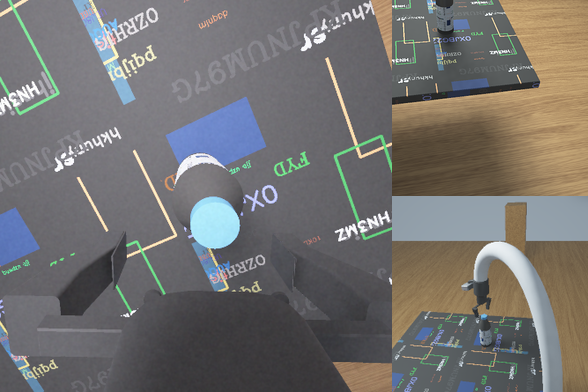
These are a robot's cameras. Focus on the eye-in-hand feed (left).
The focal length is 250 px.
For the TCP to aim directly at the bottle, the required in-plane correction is 0.01 meters to the right and 0.01 meters up.
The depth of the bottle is 0.15 meters.
